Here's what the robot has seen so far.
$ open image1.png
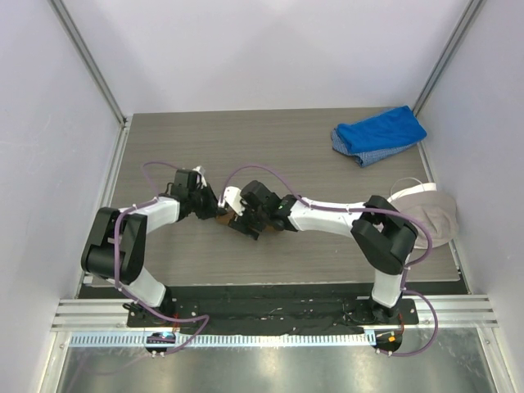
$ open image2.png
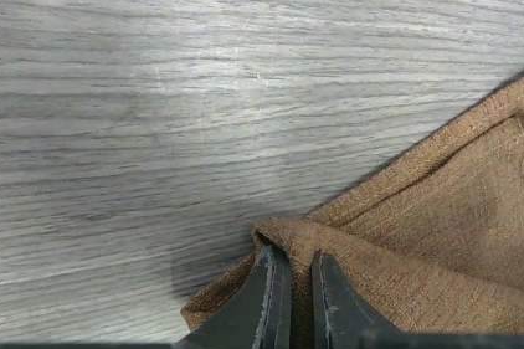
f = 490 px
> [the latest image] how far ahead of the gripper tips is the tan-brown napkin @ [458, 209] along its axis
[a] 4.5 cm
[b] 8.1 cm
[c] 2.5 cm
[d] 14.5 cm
a
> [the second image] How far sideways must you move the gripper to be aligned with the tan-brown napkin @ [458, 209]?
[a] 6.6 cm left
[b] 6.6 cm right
b
